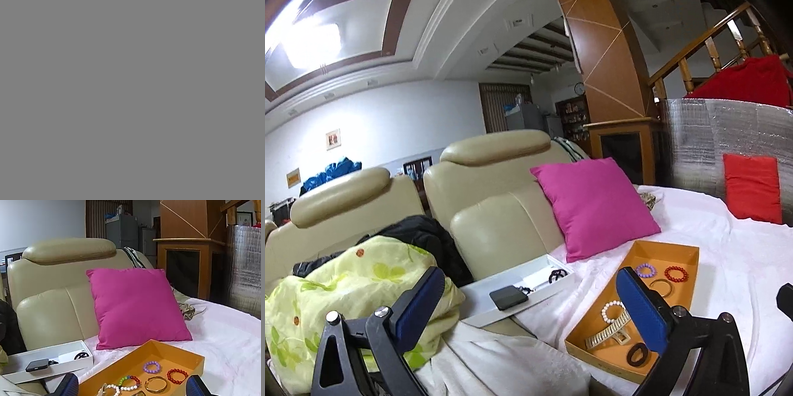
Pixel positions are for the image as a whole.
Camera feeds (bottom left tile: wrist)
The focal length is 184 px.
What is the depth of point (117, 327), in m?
0.68
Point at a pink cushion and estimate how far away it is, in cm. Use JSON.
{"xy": [136, 307], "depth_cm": 70.5}
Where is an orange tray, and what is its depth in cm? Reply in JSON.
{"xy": [176, 349], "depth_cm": 54.9}
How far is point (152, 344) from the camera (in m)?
0.61
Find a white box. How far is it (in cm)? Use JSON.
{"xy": [68, 352], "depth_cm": 67.4}
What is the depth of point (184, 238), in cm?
107.3
